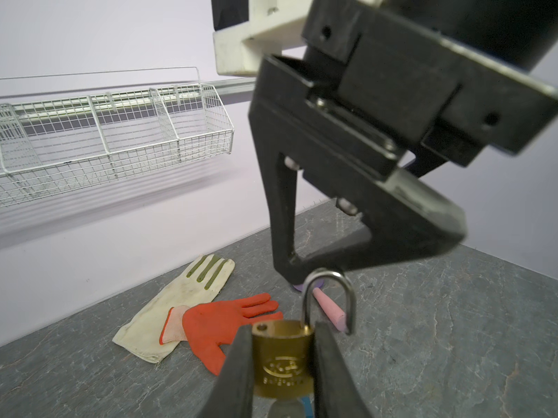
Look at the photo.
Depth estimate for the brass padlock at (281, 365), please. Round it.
7cm
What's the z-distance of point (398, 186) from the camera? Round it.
6cm
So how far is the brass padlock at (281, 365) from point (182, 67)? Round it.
60cm
